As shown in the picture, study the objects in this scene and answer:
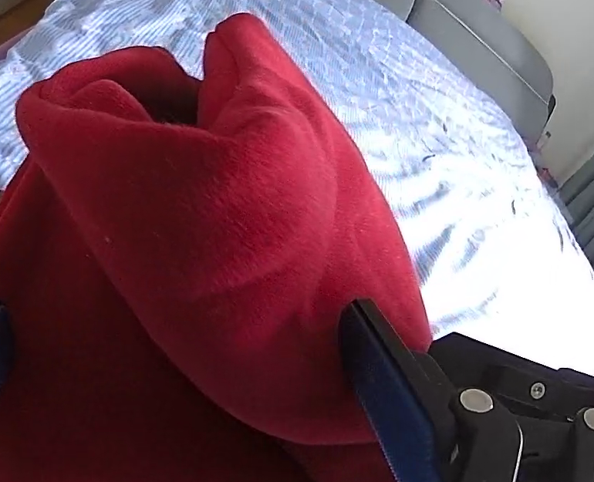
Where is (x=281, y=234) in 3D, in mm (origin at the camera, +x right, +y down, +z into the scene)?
(-3, -1, 101)

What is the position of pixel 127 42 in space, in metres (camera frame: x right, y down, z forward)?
(-0.200, -0.242, 0.513)

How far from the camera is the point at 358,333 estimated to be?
0.11 meters

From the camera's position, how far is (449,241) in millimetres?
665

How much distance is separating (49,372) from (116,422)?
22mm

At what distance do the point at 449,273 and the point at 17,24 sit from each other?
157.5cm

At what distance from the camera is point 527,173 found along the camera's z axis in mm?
1555

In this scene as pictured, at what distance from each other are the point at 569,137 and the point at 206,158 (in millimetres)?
2939

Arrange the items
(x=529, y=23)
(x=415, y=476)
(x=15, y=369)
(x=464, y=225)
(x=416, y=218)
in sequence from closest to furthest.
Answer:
(x=415, y=476) → (x=15, y=369) → (x=416, y=218) → (x=464, y=225) → (x=529, y=23)

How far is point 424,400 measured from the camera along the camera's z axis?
0.270 feet

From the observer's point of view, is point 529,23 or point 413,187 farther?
point 529,23

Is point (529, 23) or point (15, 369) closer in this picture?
point (15, 369)

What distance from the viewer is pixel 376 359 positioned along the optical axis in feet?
0.32

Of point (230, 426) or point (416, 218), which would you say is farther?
point (416, 218)

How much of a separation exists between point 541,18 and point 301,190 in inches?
100.26

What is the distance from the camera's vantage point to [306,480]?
130 millimetres

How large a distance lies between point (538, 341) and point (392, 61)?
0.91 m

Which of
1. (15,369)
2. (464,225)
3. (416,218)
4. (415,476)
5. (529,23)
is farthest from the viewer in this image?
(529,23)

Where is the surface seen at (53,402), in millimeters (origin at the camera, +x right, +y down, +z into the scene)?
(-61, 45, 108)

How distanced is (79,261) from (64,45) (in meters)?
0.45

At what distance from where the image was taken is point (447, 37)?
176.7 cm

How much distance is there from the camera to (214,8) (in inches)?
30.32

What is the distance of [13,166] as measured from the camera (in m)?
0.31
